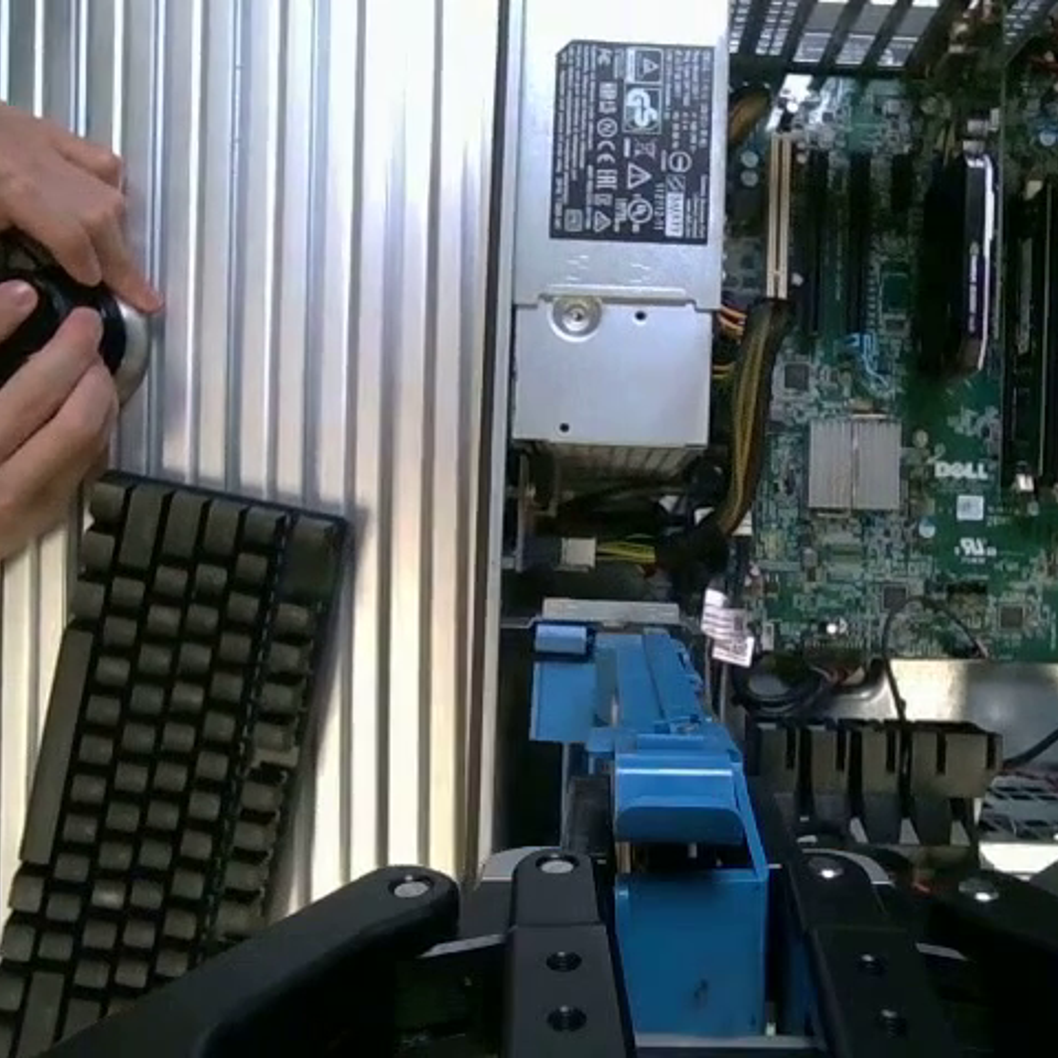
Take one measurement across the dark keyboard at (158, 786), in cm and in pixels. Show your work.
Physical span ≈ 11.9 cm
Opposite edges: (38, 762), (285, 812)
Span in the image = √((285 − 38)² + (812 − 762)²) = 252 px
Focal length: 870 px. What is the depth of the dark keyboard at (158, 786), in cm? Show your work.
Distance = focal length × physical span ÷ span in the image = 870 × 11.9 ÷ 252 = 41.1 cm
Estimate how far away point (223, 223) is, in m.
0.447
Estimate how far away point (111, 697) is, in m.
0.411
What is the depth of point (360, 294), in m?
0.448
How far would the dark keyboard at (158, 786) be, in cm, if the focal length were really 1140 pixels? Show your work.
Distance = focal length × physical span ÷ span in the image = 1140 × 11.9 ÷ 252 = 53.8 cm
